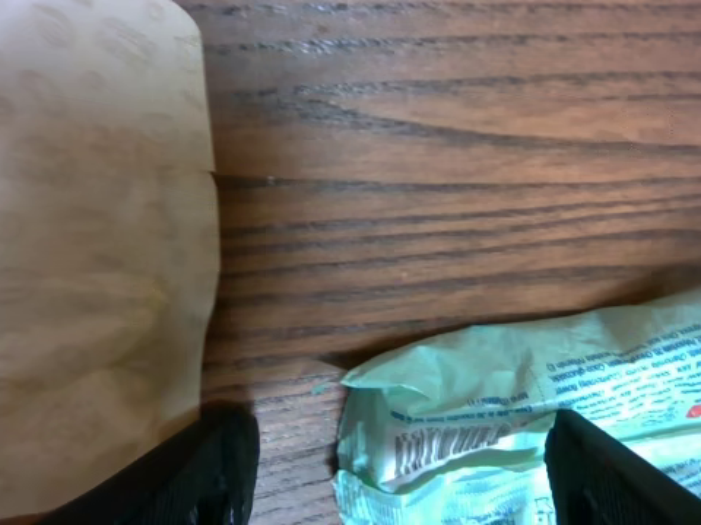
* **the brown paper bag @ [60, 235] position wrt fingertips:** left: 5 cm / up: 4 cm / back: 0 cm
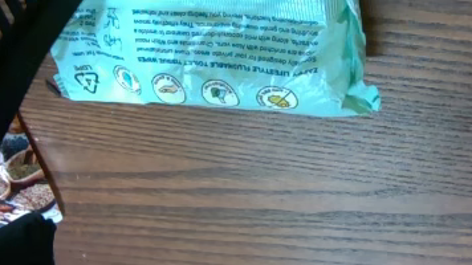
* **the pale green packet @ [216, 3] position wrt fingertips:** left: 2 cm / up: 4 cm / forward: 5 cm
